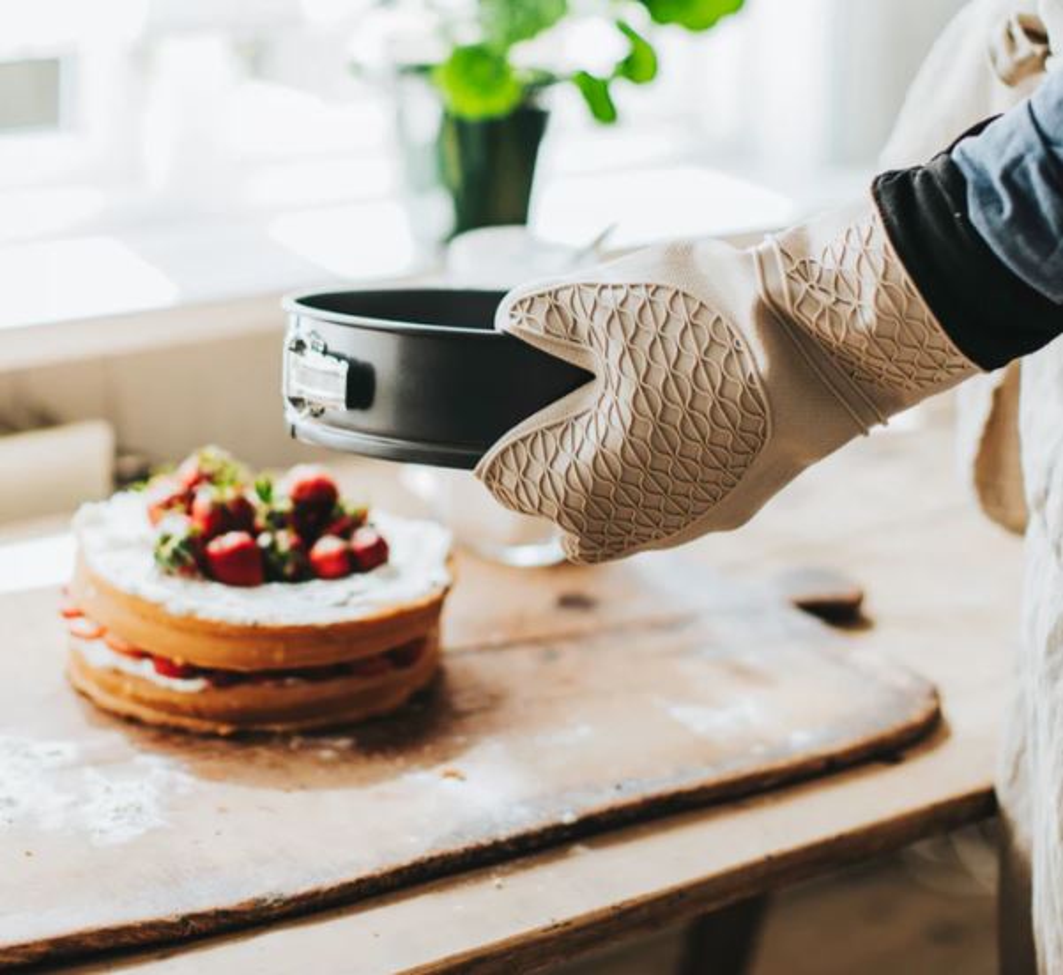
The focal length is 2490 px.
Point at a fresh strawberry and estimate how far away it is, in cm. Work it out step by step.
Pixel: (221, 510)
Opposite edges: (191, 508), (253, 514)
Size in pixels = √((253 − 191)² + (514 − 508)²) = 62 px
True size ≈ 3.9 cm
Distance = focal length × true size ÷ size in pixels = 2490 × 3.9 ÷ 62 = 156.6 cm
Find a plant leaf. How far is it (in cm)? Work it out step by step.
Pixel: (478, 82)
Opposite edges: (435, 68), (520, 98)
Size in pixels = √((520 − 435)² + (98 − 68)²) = 90 px
True size ≈ 6.8 cm
Distance = focal length × true size ÷ size in pixels = 2490 × 6.8 ÷ 90 = 188.1 cm
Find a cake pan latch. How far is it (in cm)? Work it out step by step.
Pixel: (313, 376)
Opposite edges: (298, 330), (326, 409)
Size in pixels = √((326 − 298)² + (409 − 330)²) = 84 px
True size ≈ 4.5 cm
Distance = focal length × true size ÷ size in pixels = 2490 × 4.5 ÷ 84 = 133.4 cm
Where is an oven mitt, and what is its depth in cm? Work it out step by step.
Pixel: (713, 381)
Opposite edges: (483, 480), (915, 289)
Size in pixels = √((915 − 483)² + (480 − 289)²) = 472 px
True size ≈ 24.5 cm
Distance = focal length × true size ÷ size in pixels = 2490 × 24.5 ÷ 472 = 129.2 cm
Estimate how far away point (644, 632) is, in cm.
169.9
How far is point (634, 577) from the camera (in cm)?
179.3
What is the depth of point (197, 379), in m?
2.054
